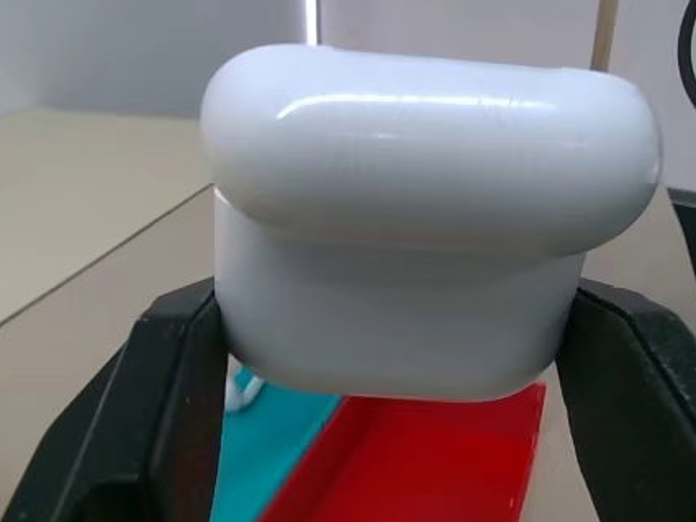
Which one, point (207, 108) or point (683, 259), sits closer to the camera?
point (207, 108)

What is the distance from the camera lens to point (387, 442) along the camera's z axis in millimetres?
268

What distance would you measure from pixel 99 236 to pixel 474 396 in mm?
422

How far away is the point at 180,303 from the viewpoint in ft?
0.281

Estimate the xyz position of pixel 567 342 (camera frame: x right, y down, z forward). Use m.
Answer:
(0.031, 0.012, 0.092)

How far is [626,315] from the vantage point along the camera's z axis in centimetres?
7.9

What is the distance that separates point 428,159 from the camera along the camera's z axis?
0.227ft

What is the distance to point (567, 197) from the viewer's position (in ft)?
0.231

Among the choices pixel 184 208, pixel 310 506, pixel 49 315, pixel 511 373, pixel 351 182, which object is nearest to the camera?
pixel 351 182

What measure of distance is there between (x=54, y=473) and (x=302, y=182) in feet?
0.124

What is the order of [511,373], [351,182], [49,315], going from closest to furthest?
[351,182], [511,373], [49,315]

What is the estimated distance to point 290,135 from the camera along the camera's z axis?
6.8cm

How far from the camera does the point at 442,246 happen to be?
7.7cm

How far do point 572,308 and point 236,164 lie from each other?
0.050 meters

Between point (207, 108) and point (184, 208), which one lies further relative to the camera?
point (184, 208)

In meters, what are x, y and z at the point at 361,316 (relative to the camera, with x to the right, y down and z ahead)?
(0.002, 0.007, 0.086)

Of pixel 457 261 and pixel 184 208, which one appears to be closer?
pixel 457 261

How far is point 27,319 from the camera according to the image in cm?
36.1

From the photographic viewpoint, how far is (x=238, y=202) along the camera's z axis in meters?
0.072

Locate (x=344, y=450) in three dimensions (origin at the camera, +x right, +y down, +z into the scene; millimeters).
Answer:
(-2, 74, 252)
